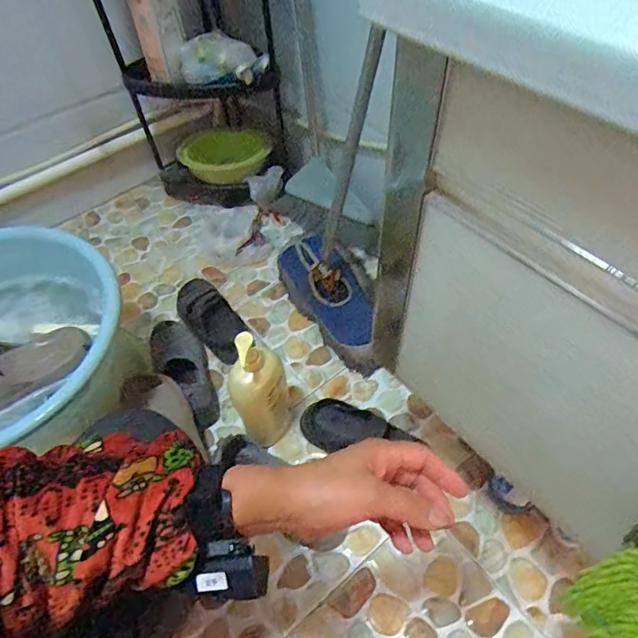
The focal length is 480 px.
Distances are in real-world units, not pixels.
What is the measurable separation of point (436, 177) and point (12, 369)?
0.722 metres

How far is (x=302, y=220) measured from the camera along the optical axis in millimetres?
1288

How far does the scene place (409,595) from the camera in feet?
2.510

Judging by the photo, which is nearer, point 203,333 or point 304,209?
point 203,333

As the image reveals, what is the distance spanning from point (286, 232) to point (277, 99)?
338 millimetres

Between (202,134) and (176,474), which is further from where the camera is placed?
(202,134)

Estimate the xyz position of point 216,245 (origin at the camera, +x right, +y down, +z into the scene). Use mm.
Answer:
(-261, -187, 1228)

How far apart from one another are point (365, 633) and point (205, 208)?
3.532 ft

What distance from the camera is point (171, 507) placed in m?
0.334

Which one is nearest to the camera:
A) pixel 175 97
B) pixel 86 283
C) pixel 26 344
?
pixel 26 344

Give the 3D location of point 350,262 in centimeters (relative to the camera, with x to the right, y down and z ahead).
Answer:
(7.1, -13.0, 110.1)

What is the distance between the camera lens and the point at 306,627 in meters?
0.750

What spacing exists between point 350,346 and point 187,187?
66.3 centimetres

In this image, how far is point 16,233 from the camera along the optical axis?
0.857 meters

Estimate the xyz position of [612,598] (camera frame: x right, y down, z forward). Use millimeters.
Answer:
(245, 234, 402)

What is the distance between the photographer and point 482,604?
75.7 centimetres

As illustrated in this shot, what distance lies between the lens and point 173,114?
49.14 inches

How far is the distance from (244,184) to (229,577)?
1.091 metres

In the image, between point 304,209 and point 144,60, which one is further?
point 304,209

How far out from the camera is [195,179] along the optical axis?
1303 mm

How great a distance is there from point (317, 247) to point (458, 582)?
29.37 inches

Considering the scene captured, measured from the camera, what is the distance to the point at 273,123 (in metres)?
1.298

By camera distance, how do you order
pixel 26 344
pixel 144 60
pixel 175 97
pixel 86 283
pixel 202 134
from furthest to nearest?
pixel 202 134
pixel 175 97
pixel 144 60
pixel 86 283
pixel 26 344
